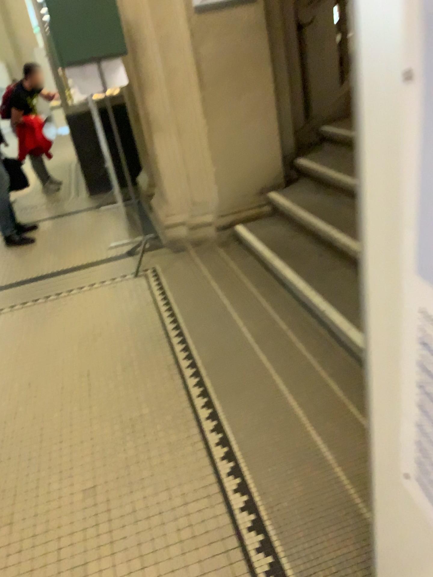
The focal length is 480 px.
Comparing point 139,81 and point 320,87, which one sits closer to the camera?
point 139,81

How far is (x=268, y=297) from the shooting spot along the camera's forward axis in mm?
2883

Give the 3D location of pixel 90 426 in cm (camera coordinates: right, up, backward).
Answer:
(-56, -62, -214)

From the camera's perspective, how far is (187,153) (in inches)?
143

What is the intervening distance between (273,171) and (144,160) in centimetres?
103

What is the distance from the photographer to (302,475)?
1.71 meters

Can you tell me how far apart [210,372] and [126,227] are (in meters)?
2.26

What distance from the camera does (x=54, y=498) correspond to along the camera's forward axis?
182 centimetres

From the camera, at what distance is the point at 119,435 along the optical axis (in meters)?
2.06

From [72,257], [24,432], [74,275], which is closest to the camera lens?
[24,432]

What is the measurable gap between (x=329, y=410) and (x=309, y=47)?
2.99m

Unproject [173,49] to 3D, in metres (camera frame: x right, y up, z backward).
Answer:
(-0.30, 1.62, -3.32)

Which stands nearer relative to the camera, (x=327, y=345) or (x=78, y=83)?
(x=327, y=345)

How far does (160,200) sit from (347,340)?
218 centimetres

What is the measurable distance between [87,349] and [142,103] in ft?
6.39

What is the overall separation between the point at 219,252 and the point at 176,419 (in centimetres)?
176

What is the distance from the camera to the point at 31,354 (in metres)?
2.79

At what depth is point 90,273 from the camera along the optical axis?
12.3ft

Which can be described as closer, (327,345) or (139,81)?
(327,345)

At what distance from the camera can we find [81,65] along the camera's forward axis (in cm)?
308

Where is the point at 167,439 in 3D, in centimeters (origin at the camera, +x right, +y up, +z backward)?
(-21, -63, -199)

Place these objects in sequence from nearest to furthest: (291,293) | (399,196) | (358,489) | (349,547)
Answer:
(399,196), (349,547), (358,489), (291,293)

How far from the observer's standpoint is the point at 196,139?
357cm
